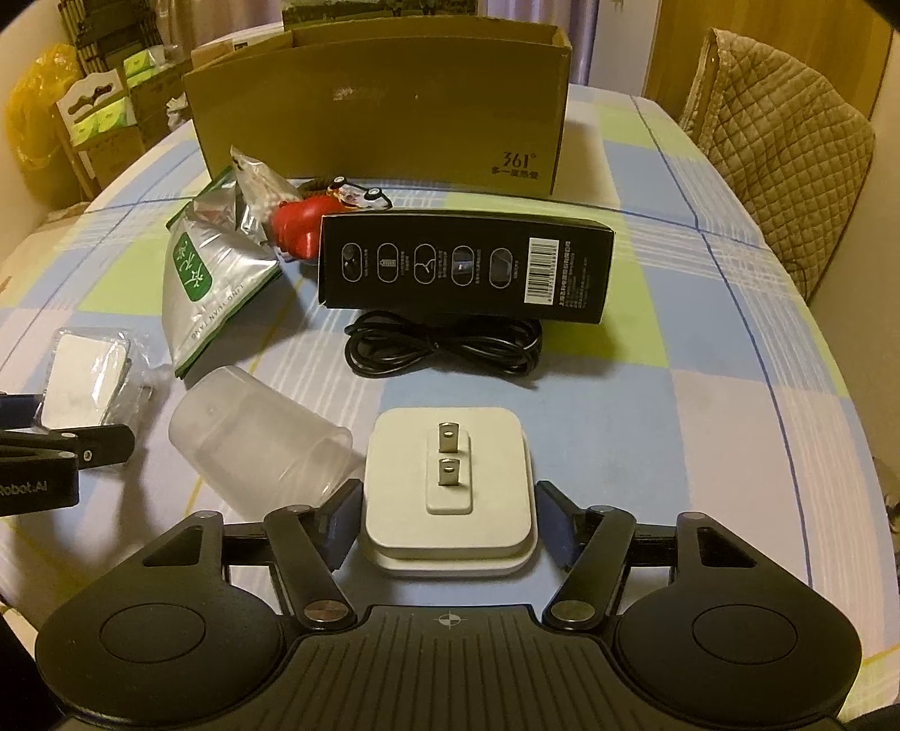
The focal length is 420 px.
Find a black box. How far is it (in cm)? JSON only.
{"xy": [467, 267], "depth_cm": 17.0}
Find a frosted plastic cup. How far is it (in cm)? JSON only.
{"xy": [259, 445], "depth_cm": 15.4}
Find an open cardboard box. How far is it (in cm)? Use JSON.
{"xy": [383, 107], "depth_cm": 26.3}
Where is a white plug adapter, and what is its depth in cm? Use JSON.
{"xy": [448, 495], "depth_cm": 12.0}
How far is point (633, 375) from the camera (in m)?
0.203
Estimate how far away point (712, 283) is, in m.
0.253
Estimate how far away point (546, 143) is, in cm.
26.8
